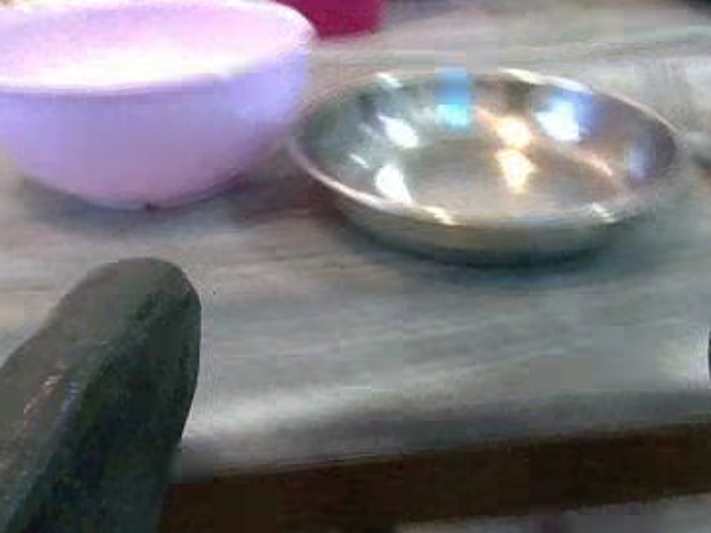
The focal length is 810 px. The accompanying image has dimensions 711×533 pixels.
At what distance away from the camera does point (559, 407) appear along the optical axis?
0.228 m

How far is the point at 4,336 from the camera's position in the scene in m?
0.260

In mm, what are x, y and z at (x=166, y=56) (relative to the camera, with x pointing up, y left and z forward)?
(97, 86, 376)

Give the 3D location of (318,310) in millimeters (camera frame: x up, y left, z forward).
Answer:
(-14, 11, 264)

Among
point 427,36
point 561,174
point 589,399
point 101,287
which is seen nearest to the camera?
point 101,287

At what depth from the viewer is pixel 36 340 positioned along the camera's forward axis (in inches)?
3.06

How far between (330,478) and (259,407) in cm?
3.0

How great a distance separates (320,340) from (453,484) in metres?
0.059

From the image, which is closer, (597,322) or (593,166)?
(597,322)

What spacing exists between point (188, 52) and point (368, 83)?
0.285 ft

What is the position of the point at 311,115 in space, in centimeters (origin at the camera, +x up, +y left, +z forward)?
(6.1, 1.7, 32.6)

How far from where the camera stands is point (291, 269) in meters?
0.286

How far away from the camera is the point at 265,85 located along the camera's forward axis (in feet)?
0.946

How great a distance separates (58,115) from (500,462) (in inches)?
7.14

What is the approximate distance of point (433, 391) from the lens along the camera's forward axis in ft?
0.750

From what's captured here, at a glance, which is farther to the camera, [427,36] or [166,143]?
[427,36]

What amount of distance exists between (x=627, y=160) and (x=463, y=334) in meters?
0.127

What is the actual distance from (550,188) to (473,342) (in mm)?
104

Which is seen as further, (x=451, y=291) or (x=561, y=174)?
(x=561, y=174)

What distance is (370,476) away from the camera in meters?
0.234

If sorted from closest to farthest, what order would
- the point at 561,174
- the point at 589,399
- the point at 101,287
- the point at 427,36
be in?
the point at 101,287 < the point at 589,399 < the point at 561,174 < the point at 427,36

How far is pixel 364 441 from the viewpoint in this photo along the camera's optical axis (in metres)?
0.227

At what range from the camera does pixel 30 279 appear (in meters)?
0.287
